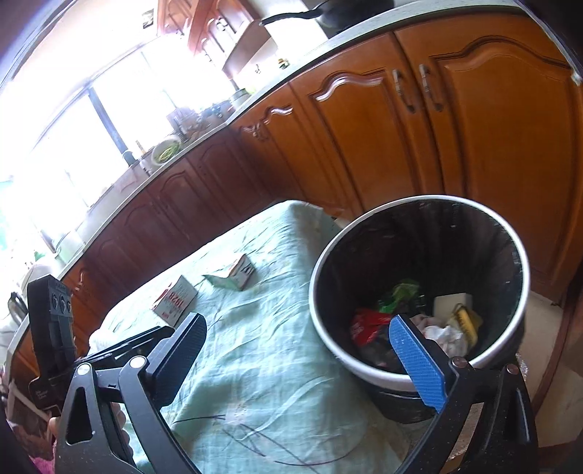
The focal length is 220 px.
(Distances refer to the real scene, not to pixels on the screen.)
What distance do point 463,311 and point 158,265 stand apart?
1674mm

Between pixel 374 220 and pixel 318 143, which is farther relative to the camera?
pixel 318 143

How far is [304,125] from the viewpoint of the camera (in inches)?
29.40

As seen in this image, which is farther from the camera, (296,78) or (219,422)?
(296,78)

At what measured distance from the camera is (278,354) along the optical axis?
7.60 inches

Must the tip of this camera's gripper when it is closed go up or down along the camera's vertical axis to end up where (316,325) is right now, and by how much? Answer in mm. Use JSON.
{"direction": "down", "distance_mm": 20}

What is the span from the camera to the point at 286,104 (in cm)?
72.2

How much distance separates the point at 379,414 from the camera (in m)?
0.167

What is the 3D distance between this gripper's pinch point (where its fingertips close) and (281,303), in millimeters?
114

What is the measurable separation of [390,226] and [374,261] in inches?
1.77

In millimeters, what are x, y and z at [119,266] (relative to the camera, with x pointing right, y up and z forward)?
(-1260, -115, 1229)

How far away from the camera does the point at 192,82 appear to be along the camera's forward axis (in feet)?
5.062

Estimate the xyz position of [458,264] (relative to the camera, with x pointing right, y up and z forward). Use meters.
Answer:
(0.190, -0.016, 0.213)

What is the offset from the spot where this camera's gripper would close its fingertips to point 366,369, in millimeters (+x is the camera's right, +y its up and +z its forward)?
(42, -37, -10)

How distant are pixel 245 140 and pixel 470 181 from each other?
4.159ft

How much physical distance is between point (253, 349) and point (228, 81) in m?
2.392

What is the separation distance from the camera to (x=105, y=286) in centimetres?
119.1

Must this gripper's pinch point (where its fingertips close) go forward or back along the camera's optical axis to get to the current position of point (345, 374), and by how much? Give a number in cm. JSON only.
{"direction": "forward", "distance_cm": 4.8}

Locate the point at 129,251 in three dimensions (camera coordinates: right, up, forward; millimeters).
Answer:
(-1164, -6, 1246)

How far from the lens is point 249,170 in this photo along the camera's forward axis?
4.942 ft

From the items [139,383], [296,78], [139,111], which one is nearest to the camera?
[139,383]

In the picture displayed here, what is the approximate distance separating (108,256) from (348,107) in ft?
5.432

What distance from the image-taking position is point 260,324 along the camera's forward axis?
23.3cm

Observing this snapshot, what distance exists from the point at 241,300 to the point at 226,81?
91.12 inches

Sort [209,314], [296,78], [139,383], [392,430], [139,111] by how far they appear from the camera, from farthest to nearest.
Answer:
[139,111], [296,78], [209,314], [392,430], [139,383]

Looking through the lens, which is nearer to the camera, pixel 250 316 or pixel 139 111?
pixel 250 316

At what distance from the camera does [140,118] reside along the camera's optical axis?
4.724 ft
